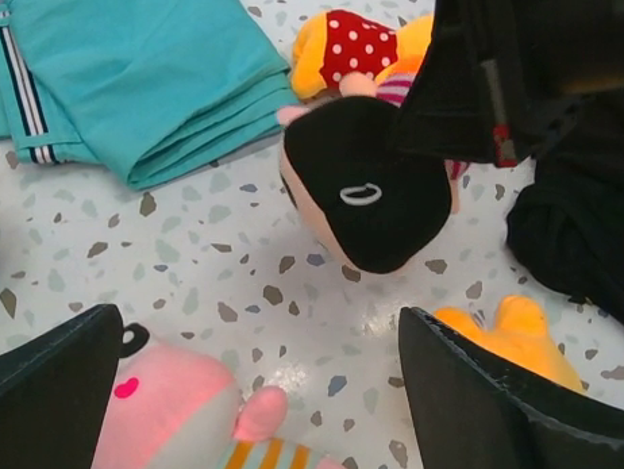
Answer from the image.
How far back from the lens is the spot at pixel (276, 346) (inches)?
approximately 16.5 inches
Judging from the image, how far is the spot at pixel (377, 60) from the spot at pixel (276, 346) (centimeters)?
approximately 27.7 centimeters
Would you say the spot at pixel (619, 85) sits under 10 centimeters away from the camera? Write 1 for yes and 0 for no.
0
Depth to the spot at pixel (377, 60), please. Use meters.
approximately 0.492 meters
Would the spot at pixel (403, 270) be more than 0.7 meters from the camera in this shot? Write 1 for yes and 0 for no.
0
